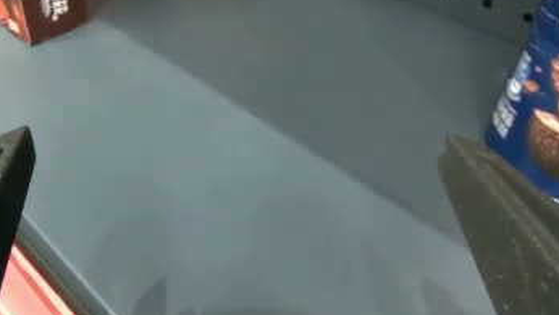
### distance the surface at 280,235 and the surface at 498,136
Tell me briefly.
It's about 11.7 cm.

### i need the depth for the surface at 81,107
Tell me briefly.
Depth: 25.4 cm.

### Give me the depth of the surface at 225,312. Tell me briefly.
Around 18.4 cm.

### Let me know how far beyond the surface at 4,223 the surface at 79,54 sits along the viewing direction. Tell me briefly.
The surface at 79,54 sits 19.3 cm further back.

